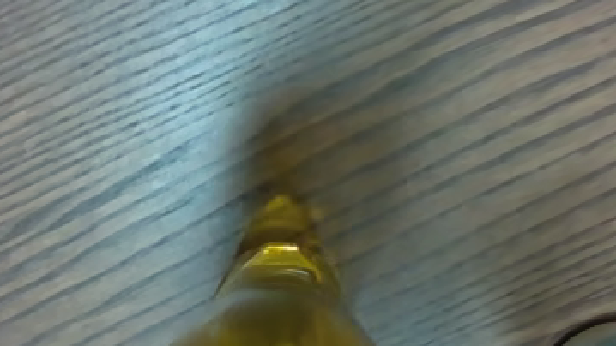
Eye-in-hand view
> What's the range from the camera to the spot at 579,281 in mm?
219
> Estimate how far from the lens the spot at 189,52 is. [mm]
199
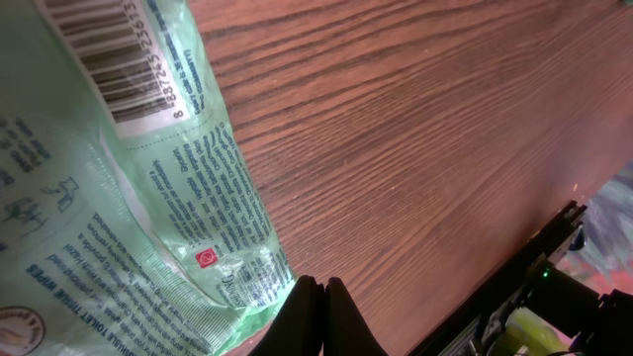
> What's the range from the camera to the spot at 342,331 in mm?
62
> Estimate how far from the lens the spot at 439,214 is. [mm]
229
